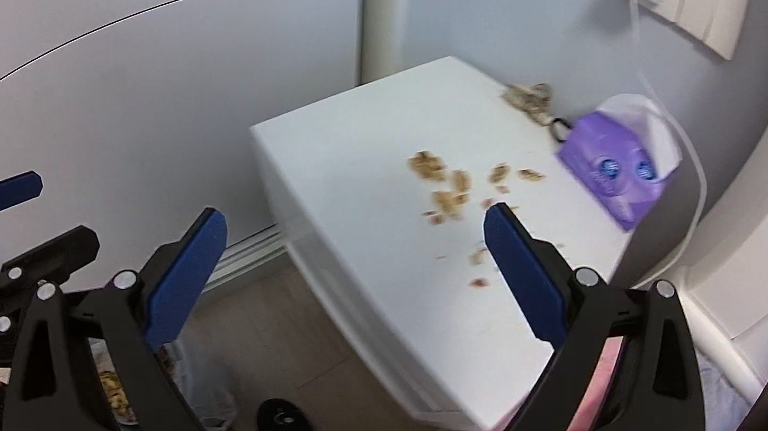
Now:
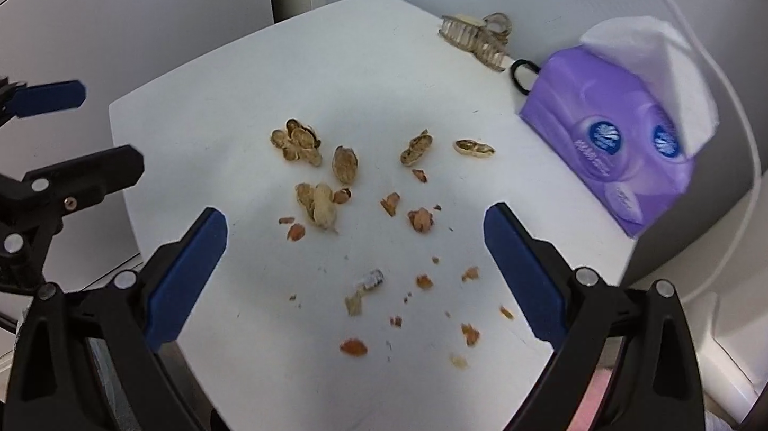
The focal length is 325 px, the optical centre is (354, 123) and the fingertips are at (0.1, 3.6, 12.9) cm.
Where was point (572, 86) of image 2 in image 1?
[591, 138]
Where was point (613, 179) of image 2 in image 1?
[614, 194]
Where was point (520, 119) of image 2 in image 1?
[558, 157]
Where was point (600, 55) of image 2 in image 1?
[609, 118]
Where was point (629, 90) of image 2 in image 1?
[625, 140]
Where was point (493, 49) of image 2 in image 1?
[539, 110]
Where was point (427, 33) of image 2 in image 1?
[493, 95]
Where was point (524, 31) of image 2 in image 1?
[561, 98]
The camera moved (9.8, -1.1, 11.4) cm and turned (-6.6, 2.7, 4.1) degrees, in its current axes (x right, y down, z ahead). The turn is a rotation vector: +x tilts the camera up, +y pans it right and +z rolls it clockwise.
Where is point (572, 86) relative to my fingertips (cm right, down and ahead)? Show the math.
Match in image 1: (591, 138)
Lens distortion: too large to triangulate
Estimated depth ~ 17.4 cm
Right of the camera ~ 14.0 cm
Down from the camera ~ -2.4 cm
From the fingertips = (right, down, depth) - fingertips = (14.0, -2.4, 17.4) - (0.1, 3.6, 12.9) = (13.9, -6.0, 4.5) cm
Between the fingers? no
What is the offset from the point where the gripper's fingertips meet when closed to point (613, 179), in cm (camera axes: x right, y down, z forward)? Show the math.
Match in image 1: (614, 194)
Lens distortion: too large to triangulate
Estimated depth ~ 15.7 cm
Right of the camera ~ 16.6 cm
Down from the camera ~ 3.6 cm
From the fingertips = (right, down, depth) - fingertips = (16.6, 3.6, 15.7) - (0.1, 3.6, 12.9) = (16.5, 0.0, 2.8) cm
Between the fingers? no
